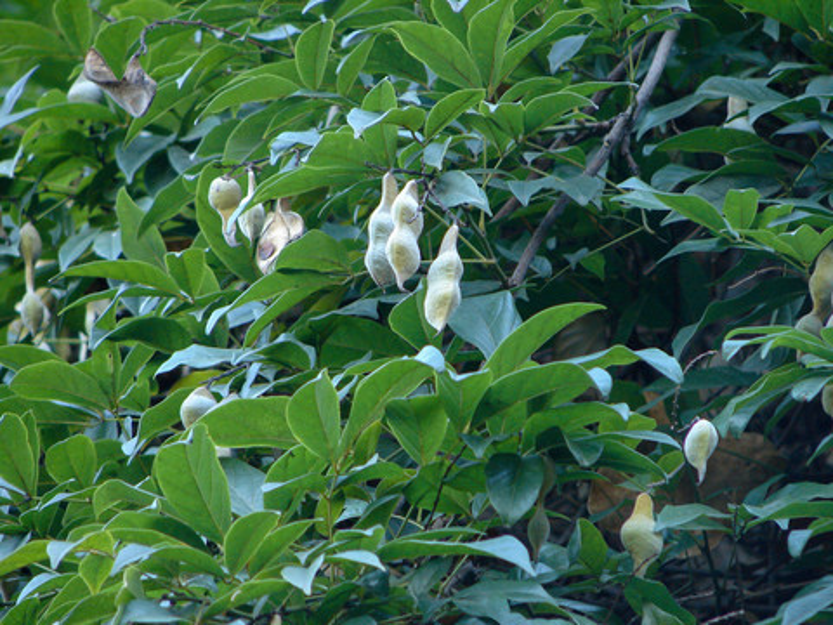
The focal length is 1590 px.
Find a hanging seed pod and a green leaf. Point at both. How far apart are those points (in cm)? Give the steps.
Hanging seed pod: at (380, 235), depth ≈ 91.0 cm
Green leaf: at (459, 549), depth ≈ 80.1 cm
Offset in the image plane ≈ 16.9 cm
Depth offset = 91.0 - 80.1 = 10.9 cm
Total distance = sqrt(offset in the image plane^2 + depth offset^2) = sqrt(16.9^2 + 10.9^2) = 20.1 cm
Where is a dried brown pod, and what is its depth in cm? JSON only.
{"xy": [124, 85], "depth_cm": 108.8}
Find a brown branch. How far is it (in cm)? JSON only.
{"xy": [601, 151], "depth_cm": 104.8}
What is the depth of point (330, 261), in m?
0.985
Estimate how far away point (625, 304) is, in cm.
120.3
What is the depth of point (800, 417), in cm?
125.5
